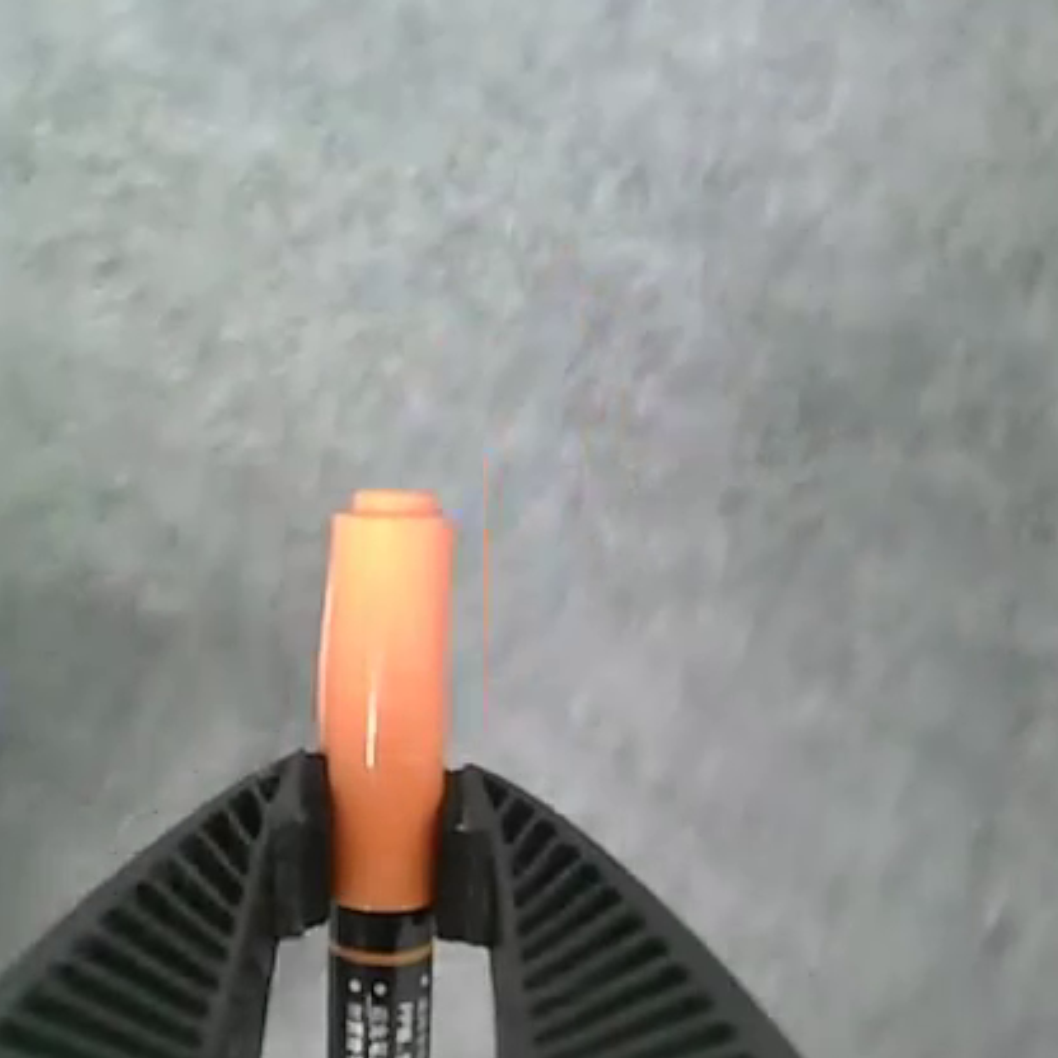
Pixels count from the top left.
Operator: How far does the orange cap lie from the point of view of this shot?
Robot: 12.3 centimetres
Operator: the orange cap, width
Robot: 1.4 centimetres
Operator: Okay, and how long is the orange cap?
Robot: 4.5 centimetres
